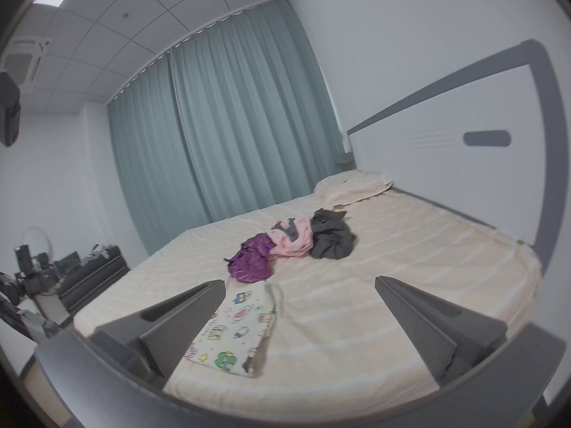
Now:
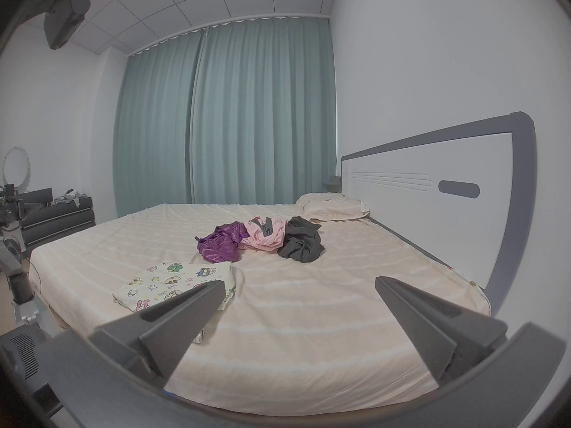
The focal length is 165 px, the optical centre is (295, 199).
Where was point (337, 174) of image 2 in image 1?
[347, 150]
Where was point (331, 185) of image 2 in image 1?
[344, 163]
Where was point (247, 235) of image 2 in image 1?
[273, 245]
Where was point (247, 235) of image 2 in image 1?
[274, 245]
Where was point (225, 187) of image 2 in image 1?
[240, 196]
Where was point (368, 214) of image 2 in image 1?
[391, 185]
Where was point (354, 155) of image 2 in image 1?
[359, 126]
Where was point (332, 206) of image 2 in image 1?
[352, 186]
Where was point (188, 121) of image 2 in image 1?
[184, 144]
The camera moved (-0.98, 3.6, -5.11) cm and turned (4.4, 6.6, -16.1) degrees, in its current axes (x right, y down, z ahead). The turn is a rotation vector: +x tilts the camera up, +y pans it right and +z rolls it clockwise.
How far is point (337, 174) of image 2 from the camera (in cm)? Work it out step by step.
Same point in image 1: (347, 150)
Lens distortion: small
With the camera's turn undone = (347, 150) rotated by (-4.4, -6.6, 16.1) degrees = (335, 178)
Parallax in y = 178 - 174 = 4 px, too small to triangulate
Estimated depth ≈ 184.0 cm
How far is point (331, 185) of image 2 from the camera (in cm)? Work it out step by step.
Same point in image 1: (344, 163)
Lens distortion: small
With the camera's turn undone = (344, 163) rotated by (-4.4, -6.6, 16.1) degrees = (330, 189)
Parallax in y = 189 - 185 = 4 px, too small to triangulate
Estimated depth ≈ 173.9 cm
